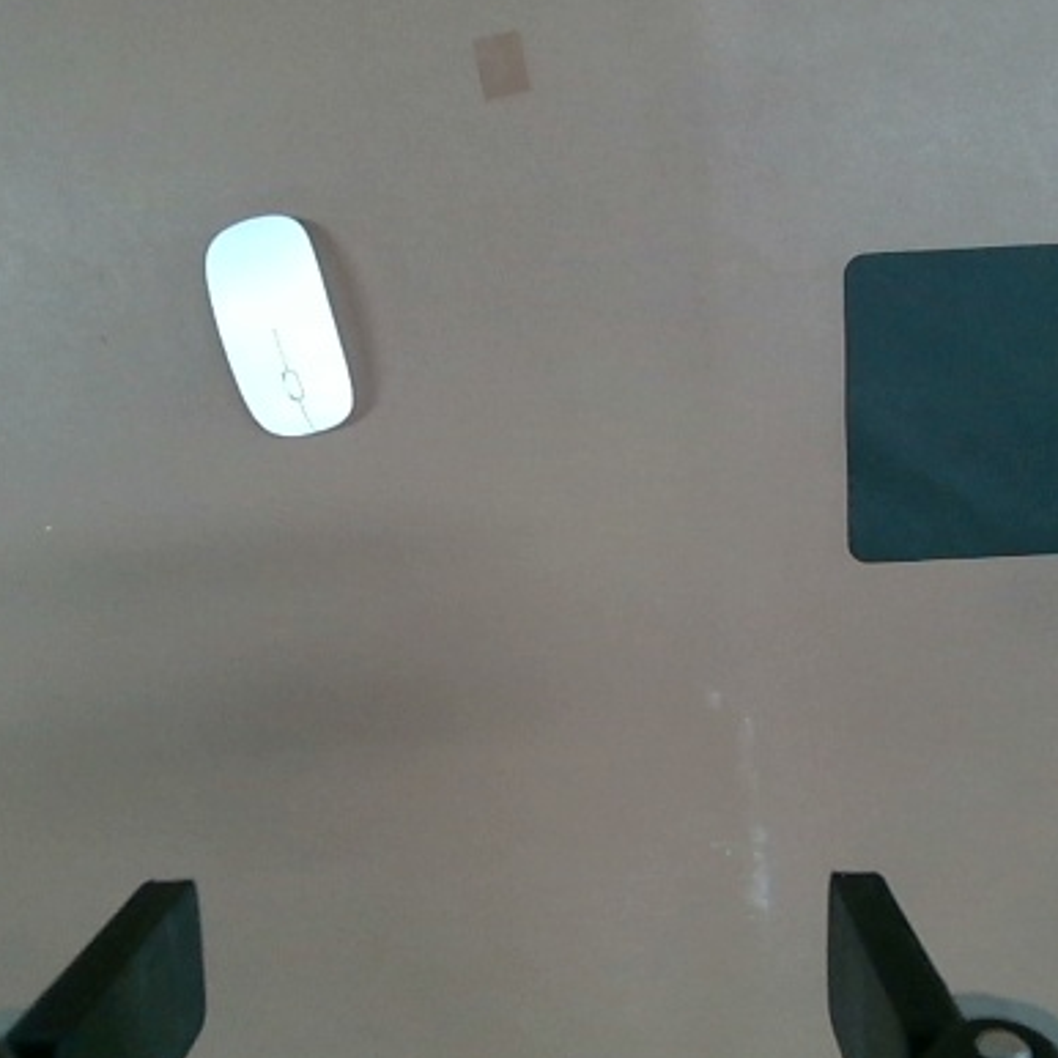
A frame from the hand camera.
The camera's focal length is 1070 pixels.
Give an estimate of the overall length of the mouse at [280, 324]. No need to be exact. approx. 4 inches
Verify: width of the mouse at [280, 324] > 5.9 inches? no
